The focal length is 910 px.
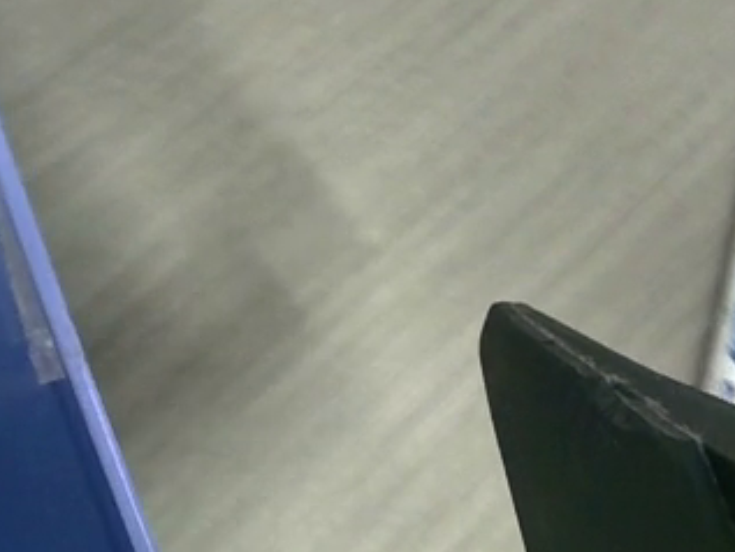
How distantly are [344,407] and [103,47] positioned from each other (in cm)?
9.3

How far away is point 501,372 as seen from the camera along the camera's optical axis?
147 mm

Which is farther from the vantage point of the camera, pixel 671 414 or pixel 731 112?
pixel 731 112

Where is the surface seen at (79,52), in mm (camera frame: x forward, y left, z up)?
(174, 57, 45)

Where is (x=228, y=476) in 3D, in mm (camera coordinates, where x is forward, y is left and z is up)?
(195, 30, -42)

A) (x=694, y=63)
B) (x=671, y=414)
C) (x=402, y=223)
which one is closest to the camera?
(x=671, y=414)

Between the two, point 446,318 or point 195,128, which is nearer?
point 195,128

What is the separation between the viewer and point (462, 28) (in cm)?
20.5

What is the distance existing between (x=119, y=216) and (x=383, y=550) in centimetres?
9.6

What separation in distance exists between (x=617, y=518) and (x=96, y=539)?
0.103 meters

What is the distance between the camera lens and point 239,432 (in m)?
0.195

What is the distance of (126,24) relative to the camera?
17.6 cm

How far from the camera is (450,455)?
215mm

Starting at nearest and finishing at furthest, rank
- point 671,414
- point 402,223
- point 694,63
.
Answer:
point 671,414, point 402,223, point 694,63

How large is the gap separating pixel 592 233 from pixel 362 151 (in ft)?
0.201

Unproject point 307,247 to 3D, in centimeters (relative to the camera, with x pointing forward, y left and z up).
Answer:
(19.6, 1.3, 0.6)

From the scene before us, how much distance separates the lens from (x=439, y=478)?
0.704 feet

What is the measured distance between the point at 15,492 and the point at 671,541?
0.389 feet

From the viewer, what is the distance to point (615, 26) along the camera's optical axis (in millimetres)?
220

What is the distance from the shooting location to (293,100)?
0.629 feet

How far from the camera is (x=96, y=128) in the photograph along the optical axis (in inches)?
6.95

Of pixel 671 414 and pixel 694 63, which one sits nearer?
pixel 671 414

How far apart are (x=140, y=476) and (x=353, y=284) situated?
0.061 metres
